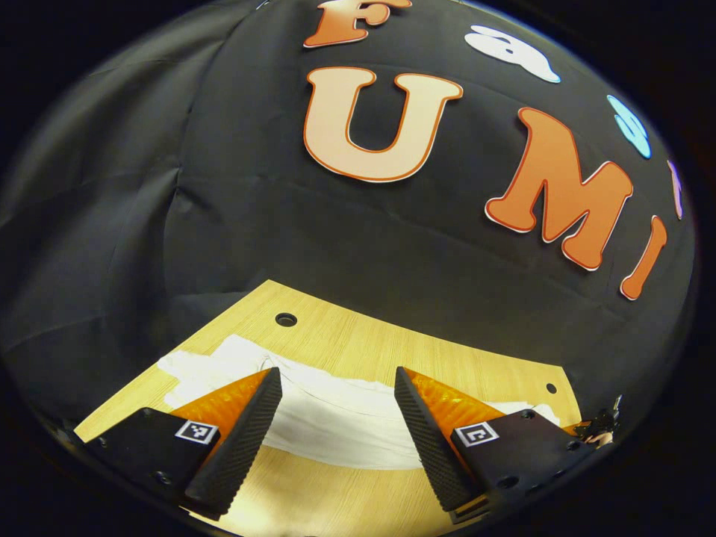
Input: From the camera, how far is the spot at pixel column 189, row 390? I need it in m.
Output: Depth: 0.298 meters.
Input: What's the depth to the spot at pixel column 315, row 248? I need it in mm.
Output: Its depth is about 601 millimeters.
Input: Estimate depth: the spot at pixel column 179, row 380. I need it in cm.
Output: It's 30.7 centimeters away.
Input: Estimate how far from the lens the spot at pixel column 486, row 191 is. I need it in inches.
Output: It's about 15.7 inches away.
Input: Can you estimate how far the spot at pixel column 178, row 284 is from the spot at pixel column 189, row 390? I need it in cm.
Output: It comes to 43.0 centimeters.
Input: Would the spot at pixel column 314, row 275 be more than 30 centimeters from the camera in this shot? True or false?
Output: True.
